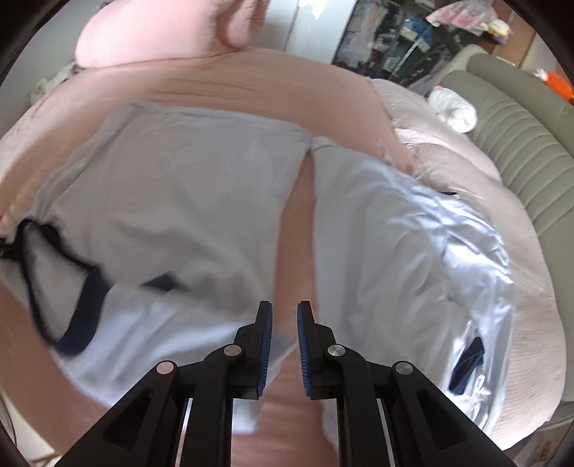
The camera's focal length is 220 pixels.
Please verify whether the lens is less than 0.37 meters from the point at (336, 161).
yes
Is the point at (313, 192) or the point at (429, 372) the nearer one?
the point at (429, 372)
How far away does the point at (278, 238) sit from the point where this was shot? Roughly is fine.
0.20 meters
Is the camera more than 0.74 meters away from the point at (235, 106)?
no
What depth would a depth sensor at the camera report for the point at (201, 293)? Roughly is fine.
0.16 meters
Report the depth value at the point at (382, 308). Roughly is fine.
0.17 meters
